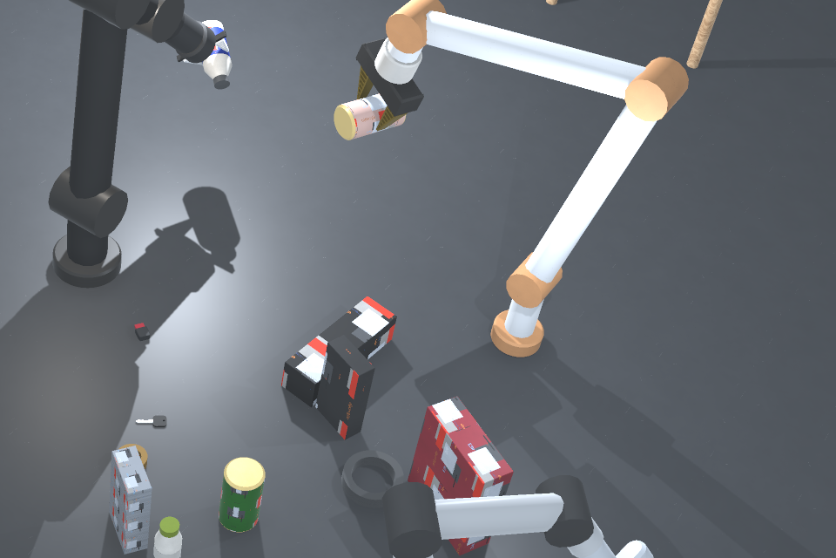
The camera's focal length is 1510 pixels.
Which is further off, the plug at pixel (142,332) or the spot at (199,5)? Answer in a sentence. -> The spot at (199,5) is further.
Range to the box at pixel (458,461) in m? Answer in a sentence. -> It's about 2.4 m away.
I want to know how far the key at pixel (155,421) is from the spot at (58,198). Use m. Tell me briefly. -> Roughly 0.4 m in a straight line.
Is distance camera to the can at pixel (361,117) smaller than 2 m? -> No
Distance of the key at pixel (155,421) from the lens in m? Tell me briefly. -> Close to 2.6 m.
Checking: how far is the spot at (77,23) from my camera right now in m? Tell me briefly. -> Looks like 3.3 m.
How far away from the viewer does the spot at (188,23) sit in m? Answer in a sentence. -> I'd estimate 2.8 m.
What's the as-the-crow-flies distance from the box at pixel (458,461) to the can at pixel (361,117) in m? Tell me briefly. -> Estimated: 0.7 m.
